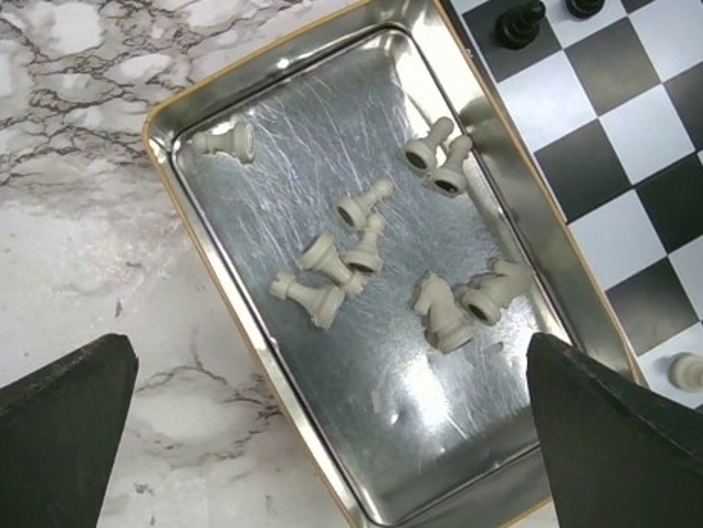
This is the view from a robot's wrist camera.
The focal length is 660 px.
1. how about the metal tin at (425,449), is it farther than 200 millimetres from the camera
yes
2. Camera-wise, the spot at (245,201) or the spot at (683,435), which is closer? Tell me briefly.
The spot at (683,435) is closer to the camera.
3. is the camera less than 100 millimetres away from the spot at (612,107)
no
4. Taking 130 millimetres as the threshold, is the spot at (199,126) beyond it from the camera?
yes
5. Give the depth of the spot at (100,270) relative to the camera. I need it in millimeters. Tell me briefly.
The spot at (100,270) sits about 273 millimetres away.
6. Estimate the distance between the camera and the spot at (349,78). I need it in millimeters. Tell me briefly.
About 276 millimetres from the camera.
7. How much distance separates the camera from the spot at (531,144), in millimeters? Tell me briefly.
Looks like 269 millimetres.
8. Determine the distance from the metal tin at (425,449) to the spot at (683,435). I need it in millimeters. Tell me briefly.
Roughly 202 millimetres in a straight line.
